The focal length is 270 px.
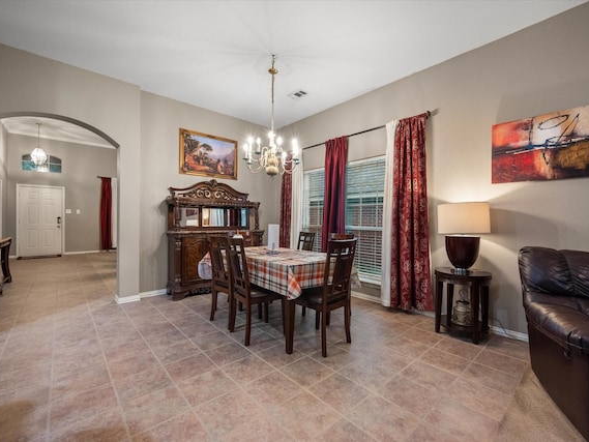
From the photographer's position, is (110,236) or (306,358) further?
(110,236)

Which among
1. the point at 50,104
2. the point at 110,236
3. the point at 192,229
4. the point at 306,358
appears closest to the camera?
the point at 306,358

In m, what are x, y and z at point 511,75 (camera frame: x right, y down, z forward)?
(2.24, -1.50, 2.73)

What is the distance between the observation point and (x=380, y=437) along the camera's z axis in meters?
1.45

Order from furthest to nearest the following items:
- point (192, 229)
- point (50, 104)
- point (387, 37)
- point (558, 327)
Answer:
point (192, 229) > point (50, 104) > point (387, 37) > point (558, 327)

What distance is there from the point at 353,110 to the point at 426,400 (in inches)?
151

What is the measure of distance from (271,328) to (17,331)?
258 cm

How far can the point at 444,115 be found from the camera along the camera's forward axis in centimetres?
322

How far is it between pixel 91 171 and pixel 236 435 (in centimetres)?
922

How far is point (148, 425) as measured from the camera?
155 cm

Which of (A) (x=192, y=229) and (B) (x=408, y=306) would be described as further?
(A) (x=192, y=229)

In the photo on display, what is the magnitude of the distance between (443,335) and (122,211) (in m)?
4.29

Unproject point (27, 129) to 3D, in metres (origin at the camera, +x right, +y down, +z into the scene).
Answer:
(-6.61, -2.26, 6.86)

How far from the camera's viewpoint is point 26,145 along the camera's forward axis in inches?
286

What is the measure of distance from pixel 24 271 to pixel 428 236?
7.56 meters

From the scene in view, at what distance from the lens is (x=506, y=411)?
1.64m

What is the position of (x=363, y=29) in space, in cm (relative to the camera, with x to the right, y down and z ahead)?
(71, -195, 273)

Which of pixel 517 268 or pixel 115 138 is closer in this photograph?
pixel 517 268

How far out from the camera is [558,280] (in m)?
1.91

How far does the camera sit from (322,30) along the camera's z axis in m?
2.76

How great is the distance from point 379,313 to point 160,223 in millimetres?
3509

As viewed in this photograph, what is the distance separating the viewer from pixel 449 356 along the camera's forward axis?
2.33 meters

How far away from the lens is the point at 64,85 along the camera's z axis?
11.3 feet
